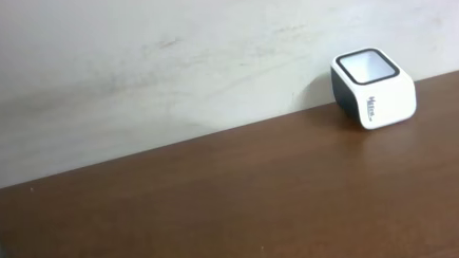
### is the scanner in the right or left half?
Right

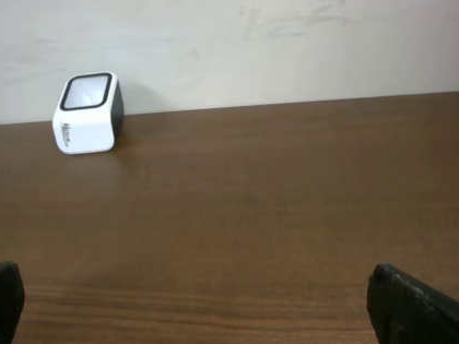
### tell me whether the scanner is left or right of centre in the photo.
Left

